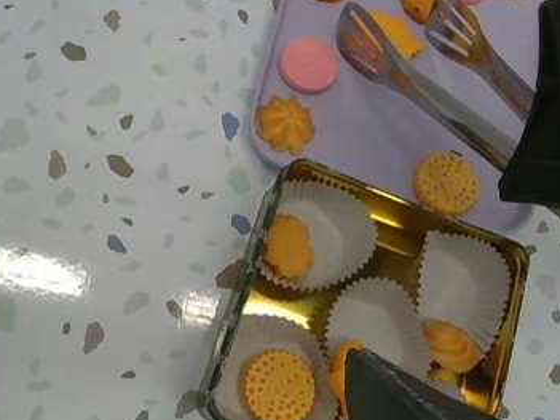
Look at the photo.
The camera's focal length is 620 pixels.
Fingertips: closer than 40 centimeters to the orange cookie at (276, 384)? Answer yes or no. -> yes
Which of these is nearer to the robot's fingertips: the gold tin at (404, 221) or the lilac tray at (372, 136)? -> It's the gold tin.
